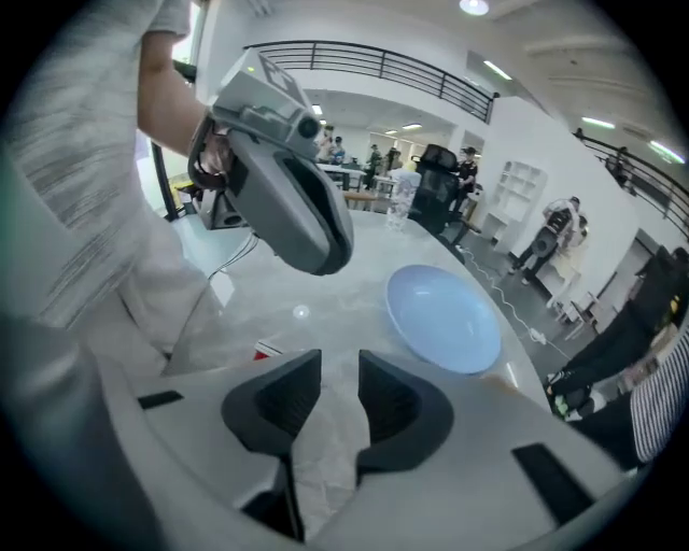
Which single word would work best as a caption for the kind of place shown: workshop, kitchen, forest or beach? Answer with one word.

Workshop

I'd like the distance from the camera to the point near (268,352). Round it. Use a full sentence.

The point near (268,352) appears at a camera distance of 14 cm.

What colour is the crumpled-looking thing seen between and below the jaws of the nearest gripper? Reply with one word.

White

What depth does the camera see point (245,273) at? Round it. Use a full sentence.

Point (245,273) appears at a camera distance of 31 cm.

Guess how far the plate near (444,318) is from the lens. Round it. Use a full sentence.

The distance between the lens and the plate near (444,318) is 29 cm.

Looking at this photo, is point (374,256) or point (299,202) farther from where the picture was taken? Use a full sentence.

Between point (374,256) and point (299,202), the object deeper in the scene is point (374,256).

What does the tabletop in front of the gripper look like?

It is a pale, shiny tabletop that reflects the lights.

